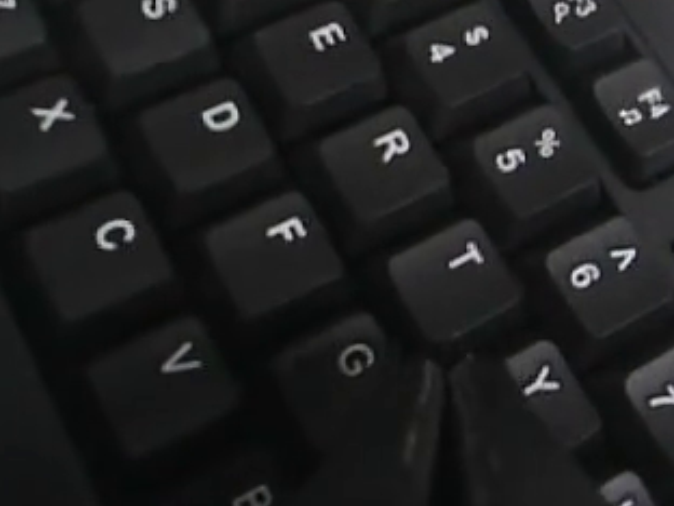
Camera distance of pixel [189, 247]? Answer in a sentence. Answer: From the lens, pixel [189, 247] is about 0.139m away.
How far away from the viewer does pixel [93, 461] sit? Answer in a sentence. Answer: Along the camera's viewing axis, pixel [93, 461] is 0.129m out.
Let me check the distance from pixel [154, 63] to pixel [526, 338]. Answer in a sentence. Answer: The distance separating pixel [154, 63] and pixel [526, 338] is roughly 0.062m.
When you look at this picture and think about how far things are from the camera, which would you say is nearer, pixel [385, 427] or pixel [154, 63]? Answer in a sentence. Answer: From the camera's viewpoint, the closer of pixel [385, 427] and pixel [154, 63] is pixel [385, 427].
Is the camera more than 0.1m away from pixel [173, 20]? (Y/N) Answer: Y
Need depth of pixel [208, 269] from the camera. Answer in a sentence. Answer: Looking through the camera, pixel [208, 269] is about 0.137m away.
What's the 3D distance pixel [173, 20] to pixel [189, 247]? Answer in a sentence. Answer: distance from pixel [173, 20] to pixel [189, 247] is roughly 0.033m
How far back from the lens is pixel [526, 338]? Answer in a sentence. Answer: Relative to the camera, pixel [526, 338] sits at a depth of 0.138m.
